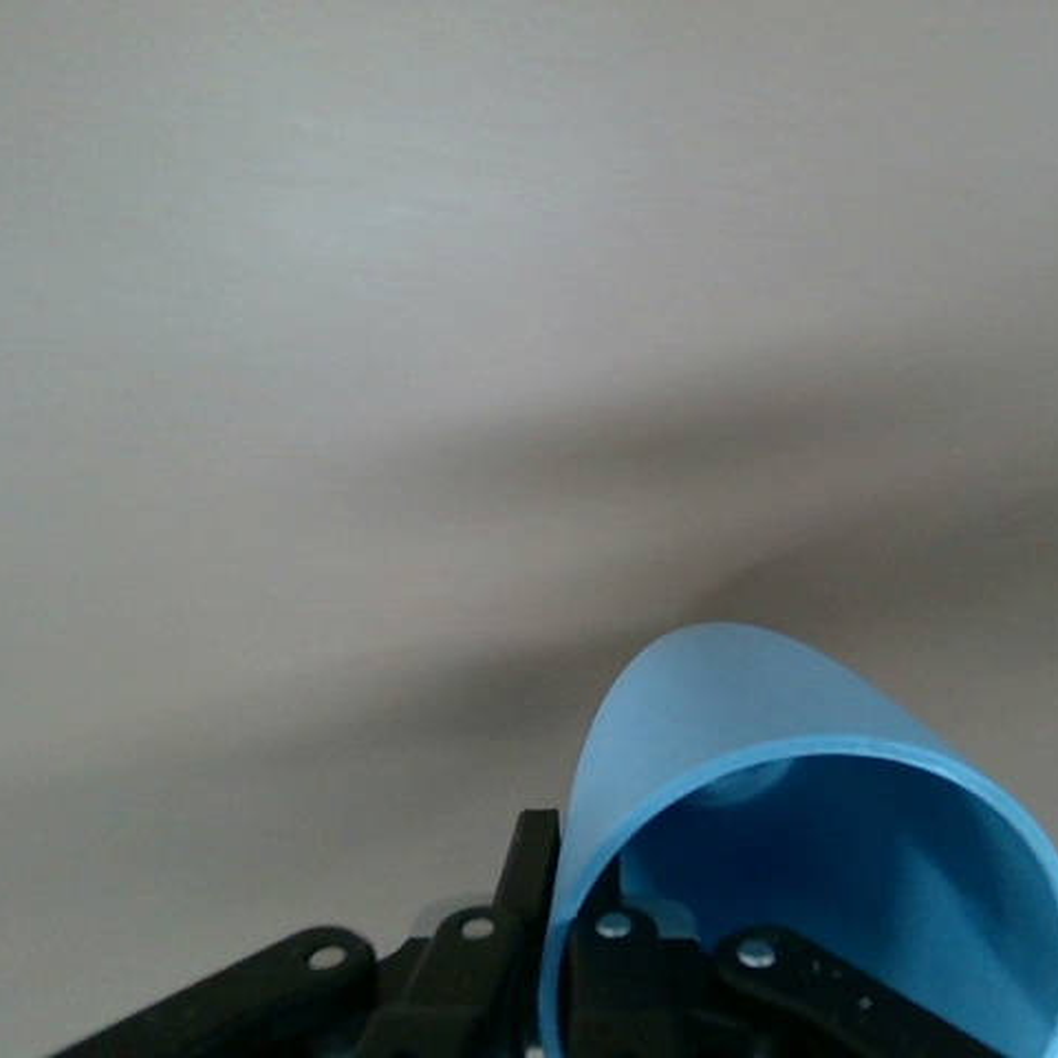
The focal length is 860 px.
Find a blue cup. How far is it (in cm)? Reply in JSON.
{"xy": [757, 787], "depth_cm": 24.4}
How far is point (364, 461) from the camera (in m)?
0.268
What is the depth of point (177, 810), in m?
0.299
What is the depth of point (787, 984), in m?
0.103
